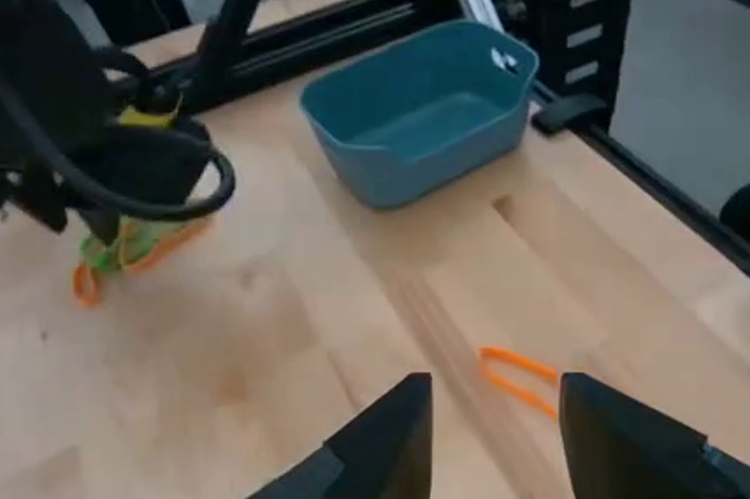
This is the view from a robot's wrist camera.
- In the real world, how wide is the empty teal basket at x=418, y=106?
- About 6.3 in
